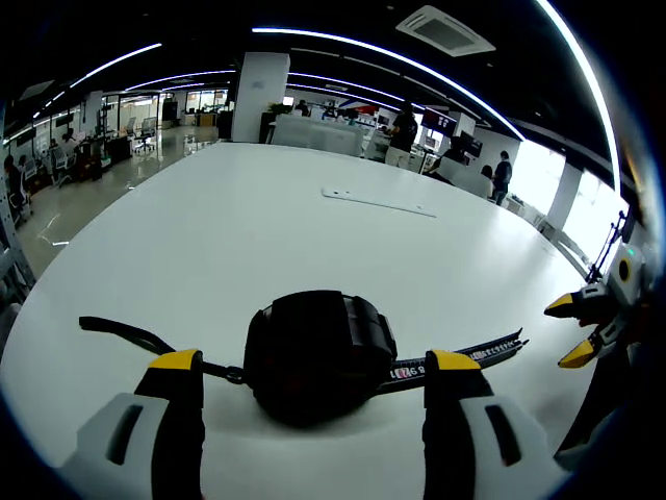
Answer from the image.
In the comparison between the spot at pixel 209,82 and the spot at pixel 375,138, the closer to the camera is the spot at pixel 375,138.
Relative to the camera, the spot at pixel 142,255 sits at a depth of twenty centimetres.
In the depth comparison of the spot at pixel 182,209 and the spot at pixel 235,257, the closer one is the spot at pixel 235,257.
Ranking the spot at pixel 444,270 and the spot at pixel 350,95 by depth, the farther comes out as the spot at pixel 350,95.
